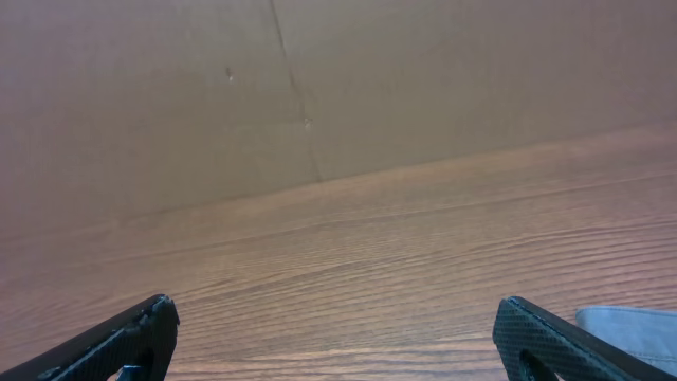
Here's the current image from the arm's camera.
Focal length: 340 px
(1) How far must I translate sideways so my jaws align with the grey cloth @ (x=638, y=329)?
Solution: 215 millimeters right
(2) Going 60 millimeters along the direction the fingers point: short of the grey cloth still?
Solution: yes
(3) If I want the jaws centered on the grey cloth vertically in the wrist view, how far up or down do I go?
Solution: 120 millimeters down
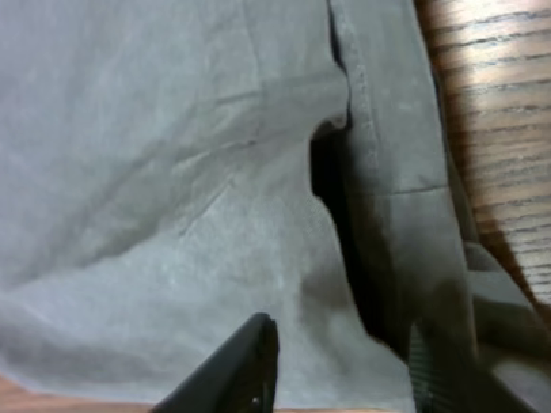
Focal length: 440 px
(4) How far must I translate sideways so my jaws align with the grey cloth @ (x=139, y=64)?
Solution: 78 millimeters left
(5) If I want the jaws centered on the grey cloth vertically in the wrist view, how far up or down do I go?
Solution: 41 millimeters up
